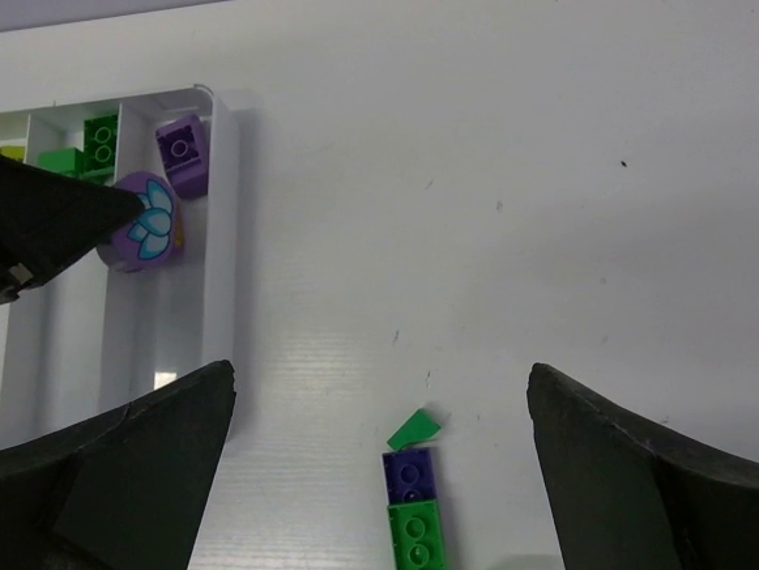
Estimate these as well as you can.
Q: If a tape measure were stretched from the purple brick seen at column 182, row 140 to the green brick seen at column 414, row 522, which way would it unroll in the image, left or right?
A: Right
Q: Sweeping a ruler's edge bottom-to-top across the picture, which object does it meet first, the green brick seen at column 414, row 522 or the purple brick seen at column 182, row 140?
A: The green brick
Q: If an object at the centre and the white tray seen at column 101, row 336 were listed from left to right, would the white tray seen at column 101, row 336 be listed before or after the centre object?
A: Before
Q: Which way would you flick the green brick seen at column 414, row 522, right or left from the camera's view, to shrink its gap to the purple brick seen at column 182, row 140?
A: Left
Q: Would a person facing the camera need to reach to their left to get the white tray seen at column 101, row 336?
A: No
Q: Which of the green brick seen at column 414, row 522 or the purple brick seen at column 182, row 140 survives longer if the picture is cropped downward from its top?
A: The green brick
